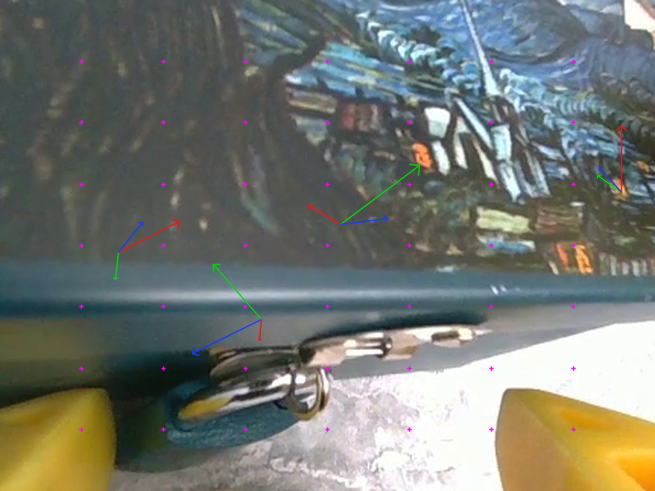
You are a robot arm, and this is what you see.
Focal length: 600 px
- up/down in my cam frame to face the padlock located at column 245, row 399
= up
